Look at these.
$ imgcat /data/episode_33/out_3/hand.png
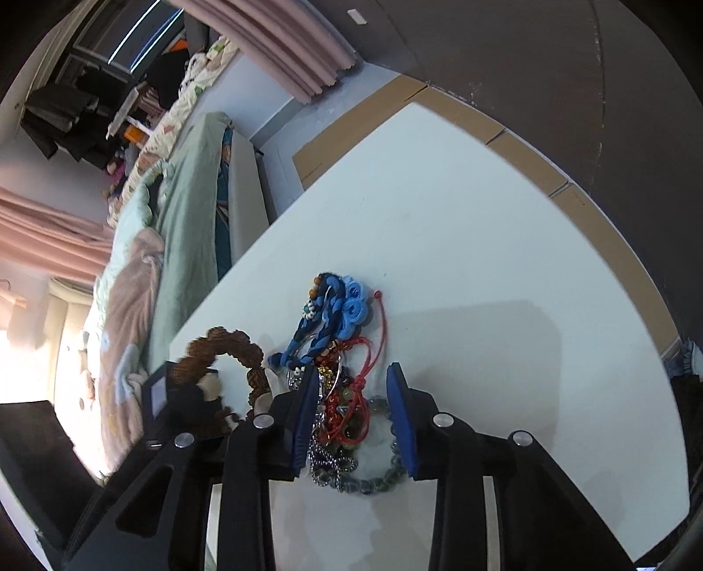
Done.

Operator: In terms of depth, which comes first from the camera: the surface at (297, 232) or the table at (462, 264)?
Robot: the table at (462, 264)
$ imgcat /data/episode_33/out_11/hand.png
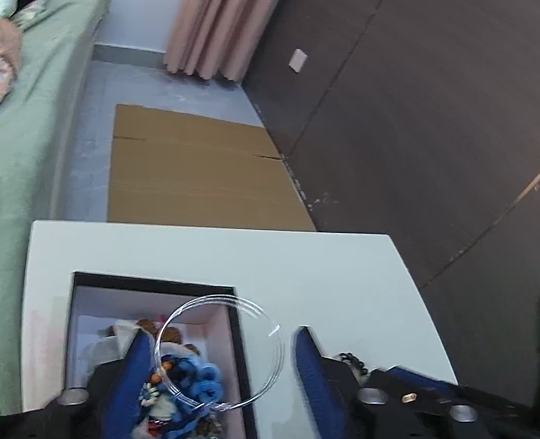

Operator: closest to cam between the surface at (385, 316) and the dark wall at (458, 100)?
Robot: the surface at (385, 316)
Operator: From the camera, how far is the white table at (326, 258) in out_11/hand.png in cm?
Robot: about 37.0cm
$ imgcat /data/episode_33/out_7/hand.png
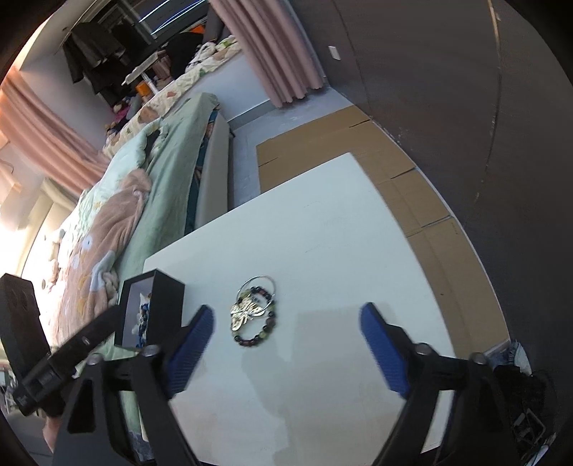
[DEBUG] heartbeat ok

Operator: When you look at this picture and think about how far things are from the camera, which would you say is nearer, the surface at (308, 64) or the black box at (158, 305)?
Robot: the black box at (158, 305)
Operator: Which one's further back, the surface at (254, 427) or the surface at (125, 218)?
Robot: the surface at (125, 218)
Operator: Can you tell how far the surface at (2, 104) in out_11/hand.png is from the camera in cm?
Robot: about 30.9cm
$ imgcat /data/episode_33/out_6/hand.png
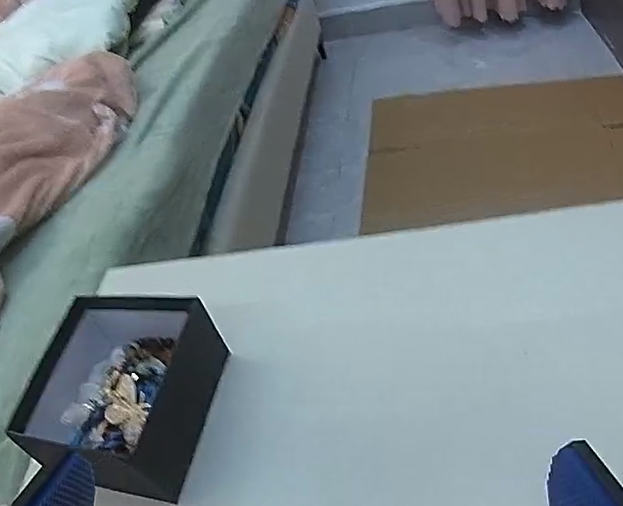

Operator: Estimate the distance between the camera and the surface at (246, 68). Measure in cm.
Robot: about 99.2cm
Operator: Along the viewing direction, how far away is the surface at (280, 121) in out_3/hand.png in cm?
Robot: about 136.6cm
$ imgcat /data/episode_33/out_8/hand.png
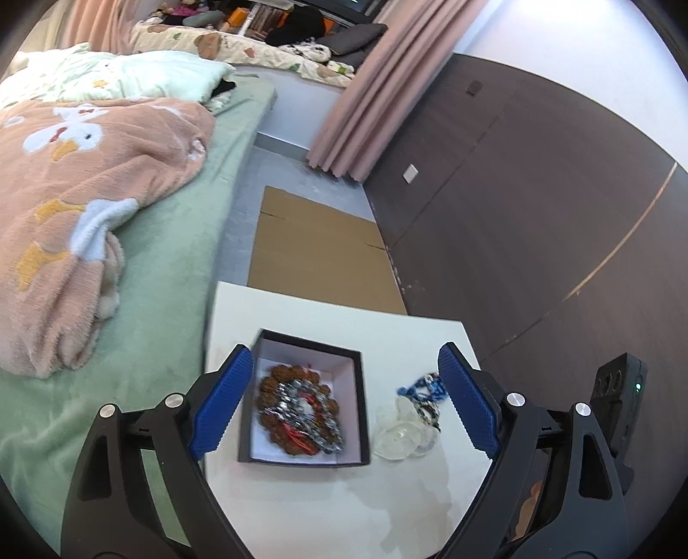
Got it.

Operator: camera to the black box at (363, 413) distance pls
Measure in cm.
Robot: about 22.5cm
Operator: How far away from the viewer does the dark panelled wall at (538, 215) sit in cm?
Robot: about 69.0cm
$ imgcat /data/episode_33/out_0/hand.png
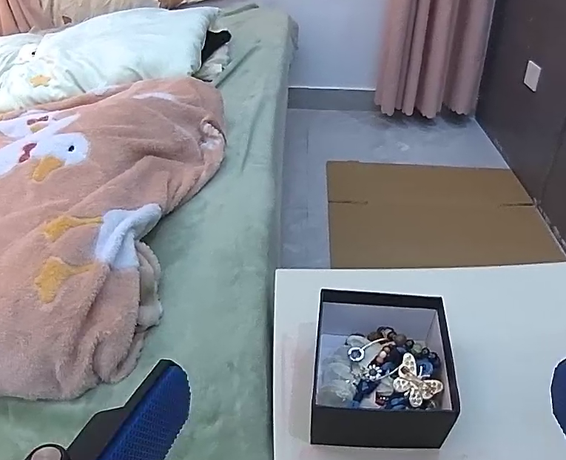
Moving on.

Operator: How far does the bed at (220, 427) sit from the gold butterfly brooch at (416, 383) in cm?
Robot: about 16.4cm
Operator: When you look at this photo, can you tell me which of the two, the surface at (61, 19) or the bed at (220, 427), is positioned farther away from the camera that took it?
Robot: the surface at (61, 19)
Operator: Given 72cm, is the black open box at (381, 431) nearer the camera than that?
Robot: yes
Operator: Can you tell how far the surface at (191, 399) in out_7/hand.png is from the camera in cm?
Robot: about 21.7cm
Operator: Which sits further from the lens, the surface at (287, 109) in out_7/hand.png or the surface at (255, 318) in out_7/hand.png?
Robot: the surface at (287, 109) in out_7/hand.png
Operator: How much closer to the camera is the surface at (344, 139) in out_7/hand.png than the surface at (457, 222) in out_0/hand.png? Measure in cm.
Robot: 29.2cm
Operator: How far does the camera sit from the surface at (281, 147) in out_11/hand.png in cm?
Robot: about 139.2cm
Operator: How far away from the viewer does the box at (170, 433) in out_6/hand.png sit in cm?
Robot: about 32.2cm
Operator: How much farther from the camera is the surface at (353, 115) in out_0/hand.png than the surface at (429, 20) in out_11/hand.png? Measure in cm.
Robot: 116.4cm
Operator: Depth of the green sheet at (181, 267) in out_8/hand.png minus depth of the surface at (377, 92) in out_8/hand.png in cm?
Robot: about -97.7cm
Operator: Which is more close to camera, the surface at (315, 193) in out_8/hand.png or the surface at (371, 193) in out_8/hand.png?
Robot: the surface at (315, 193) in out_8/hand.png
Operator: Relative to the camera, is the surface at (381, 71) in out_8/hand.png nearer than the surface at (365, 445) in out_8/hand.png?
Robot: no
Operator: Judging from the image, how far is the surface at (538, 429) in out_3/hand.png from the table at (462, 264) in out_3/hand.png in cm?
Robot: about 9.5cm
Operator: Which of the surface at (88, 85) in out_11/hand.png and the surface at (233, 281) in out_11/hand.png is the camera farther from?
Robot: the surface at (88, 85) in out_11/hand.png
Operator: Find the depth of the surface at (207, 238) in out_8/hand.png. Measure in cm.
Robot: about 34.4cm
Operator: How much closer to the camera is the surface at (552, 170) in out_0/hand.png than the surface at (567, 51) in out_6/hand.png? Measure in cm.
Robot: 22.5cm
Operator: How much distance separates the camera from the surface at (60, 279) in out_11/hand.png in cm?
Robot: about 21.0cm
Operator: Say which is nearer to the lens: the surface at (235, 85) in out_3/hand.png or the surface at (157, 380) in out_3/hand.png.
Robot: the surface at (157, 380) in out_3/hand.png
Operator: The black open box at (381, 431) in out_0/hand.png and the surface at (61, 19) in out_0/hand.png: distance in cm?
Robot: about 204.9cm
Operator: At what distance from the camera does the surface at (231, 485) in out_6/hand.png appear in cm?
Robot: about 32.2cm
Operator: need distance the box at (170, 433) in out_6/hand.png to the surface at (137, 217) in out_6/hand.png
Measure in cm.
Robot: about 32.8cm
